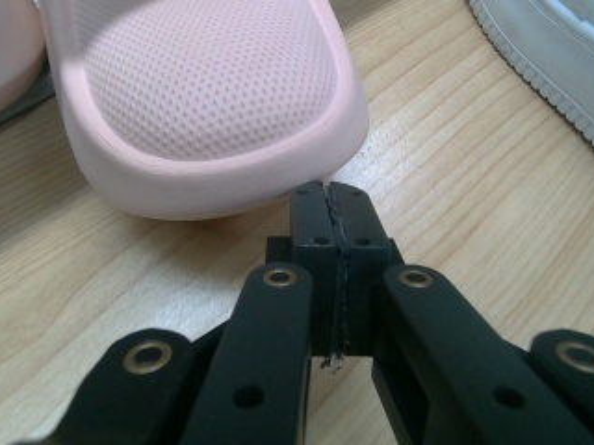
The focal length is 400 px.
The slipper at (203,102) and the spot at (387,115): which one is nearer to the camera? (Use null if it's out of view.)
The slipper at (203,102)
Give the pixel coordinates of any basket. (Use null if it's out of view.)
null
